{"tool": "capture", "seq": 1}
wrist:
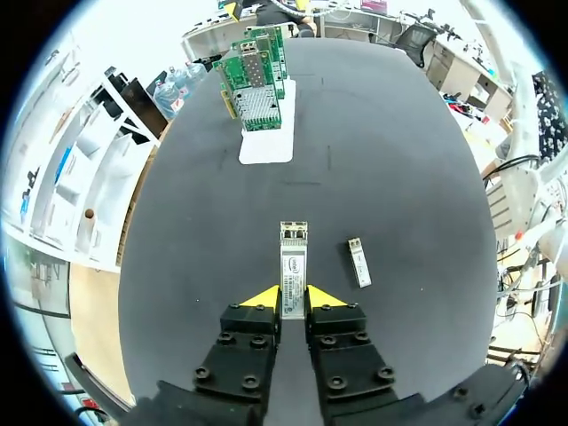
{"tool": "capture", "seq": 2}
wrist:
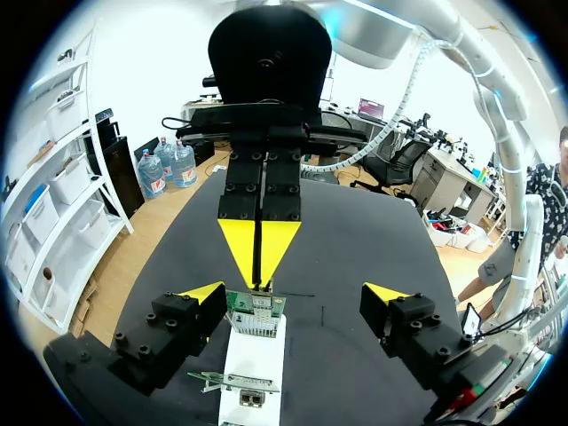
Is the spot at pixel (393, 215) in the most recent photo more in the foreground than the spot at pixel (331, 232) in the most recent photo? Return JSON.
{"result": false}

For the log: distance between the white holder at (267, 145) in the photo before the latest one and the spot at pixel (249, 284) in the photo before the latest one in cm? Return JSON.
{"result_cm": 20.1}

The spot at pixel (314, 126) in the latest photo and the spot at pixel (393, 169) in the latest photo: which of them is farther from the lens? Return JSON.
{"result": "spot at pixel (393, 169) in the latest photo"}

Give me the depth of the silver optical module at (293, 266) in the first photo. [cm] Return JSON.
{"result_cm": 9.6}

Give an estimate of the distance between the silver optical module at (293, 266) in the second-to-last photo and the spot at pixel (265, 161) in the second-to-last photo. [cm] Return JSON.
{"result_cm": 20.1}

